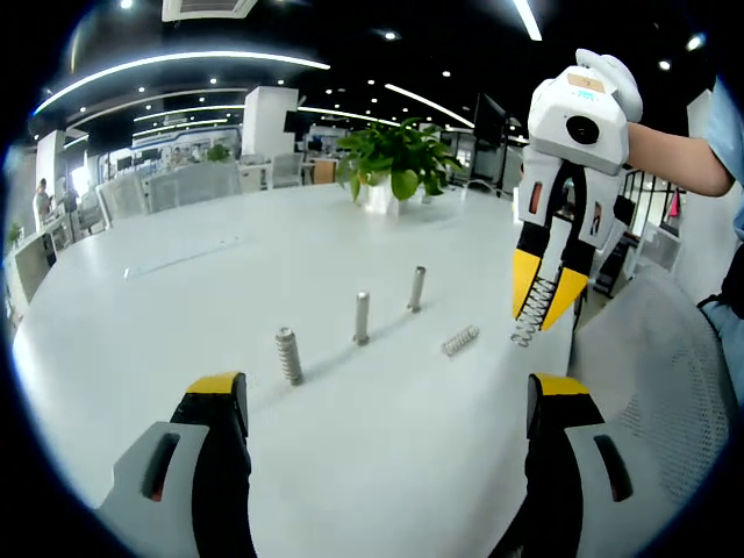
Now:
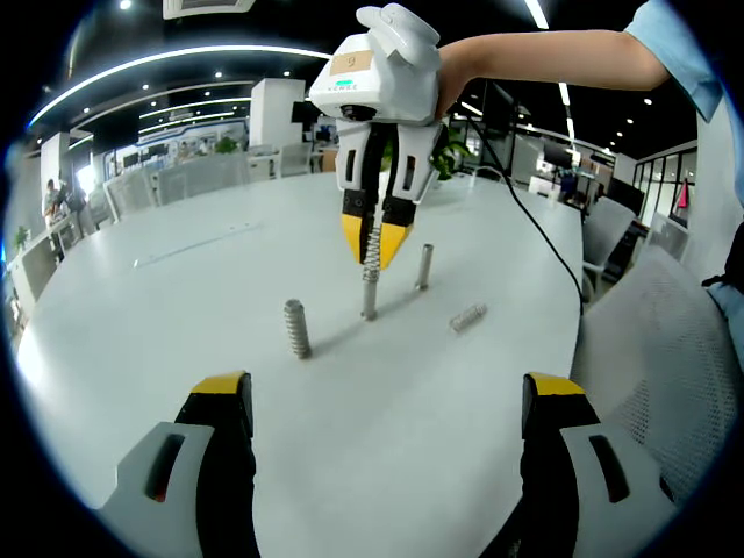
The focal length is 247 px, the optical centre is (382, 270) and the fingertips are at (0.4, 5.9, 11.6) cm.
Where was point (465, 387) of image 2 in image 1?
[457, 411]
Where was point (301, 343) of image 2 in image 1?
[293, 370]
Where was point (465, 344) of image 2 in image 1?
[457, 367]
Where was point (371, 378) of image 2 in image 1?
[364, 404]
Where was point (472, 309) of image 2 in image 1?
[464, 332]
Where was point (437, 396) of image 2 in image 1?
[430, 421]
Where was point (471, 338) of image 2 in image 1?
[463, 361]
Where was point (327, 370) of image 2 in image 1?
[320, 394]
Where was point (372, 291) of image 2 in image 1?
[364, 314]
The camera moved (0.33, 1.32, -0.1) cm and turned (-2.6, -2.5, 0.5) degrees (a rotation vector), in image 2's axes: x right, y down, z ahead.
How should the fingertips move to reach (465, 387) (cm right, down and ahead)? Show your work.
In image 1: (457, 411)
Lens distortion: too large to triangulate
Depth ~ 18.2 cm
Right of the camera ~ 7.0 cm
Down from the camera ~ 9.8 cm
From the fingertips = (right, down, depth) - fingertips = (7.0, 9.8, 18.2) - (0.4, 5.9, 11.6) = (6.6, 3.9, 6.6) cm
Would closing now pinch that exact spot? no
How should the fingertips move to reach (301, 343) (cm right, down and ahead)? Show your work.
In image 1: (293, 370)
Lens distortion: too large to triangulate
Depth ~ 19.0 cm
Right of the camera ~ -6.7 cm
Down from the camera ~ 6.0 cm
From the fingertips = (right, down, depth) - fingertips = (-6.7, 6.0, 19.0) - (0.4, 5.9, 11.6) = (-7.1, 0.1, 7.4) cm
Would closing now pinch that exact spot? no
